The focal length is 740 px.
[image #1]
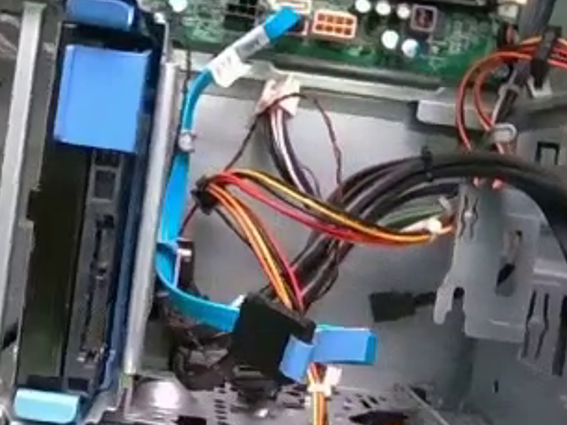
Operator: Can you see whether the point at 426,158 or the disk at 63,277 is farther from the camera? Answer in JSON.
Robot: {"value": "point at 426,158"}
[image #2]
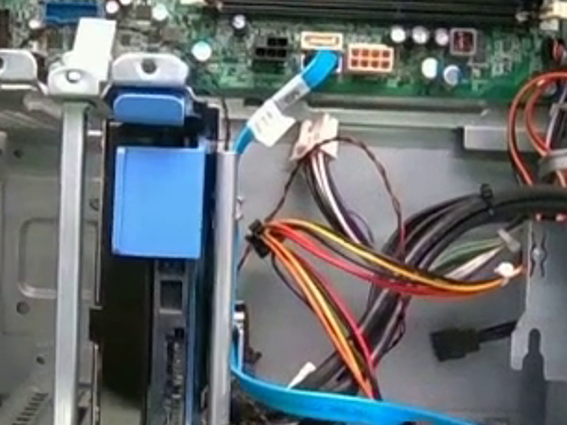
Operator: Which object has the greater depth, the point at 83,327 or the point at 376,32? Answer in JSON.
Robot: {"value": "point at 376,32"}
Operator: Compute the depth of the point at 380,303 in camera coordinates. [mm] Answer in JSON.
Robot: {"value_mm": 275}
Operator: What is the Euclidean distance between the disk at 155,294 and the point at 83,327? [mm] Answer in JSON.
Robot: {"value_mm": 20}
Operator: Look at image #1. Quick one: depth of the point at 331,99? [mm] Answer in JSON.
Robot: {"value_mm": 347}
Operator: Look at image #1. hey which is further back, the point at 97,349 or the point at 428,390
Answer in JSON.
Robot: {"value": "point at 428,390"}
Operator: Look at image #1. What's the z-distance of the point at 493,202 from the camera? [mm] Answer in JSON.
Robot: {"value_mm": 305}
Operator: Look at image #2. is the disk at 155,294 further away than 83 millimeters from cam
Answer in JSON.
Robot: {"value": true}
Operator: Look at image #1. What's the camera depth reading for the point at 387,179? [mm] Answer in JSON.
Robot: {"value_mm": 304}
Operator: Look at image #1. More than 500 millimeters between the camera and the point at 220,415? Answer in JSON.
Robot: {"value": false}
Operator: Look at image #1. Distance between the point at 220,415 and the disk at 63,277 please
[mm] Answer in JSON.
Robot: {"value_mm": 103}
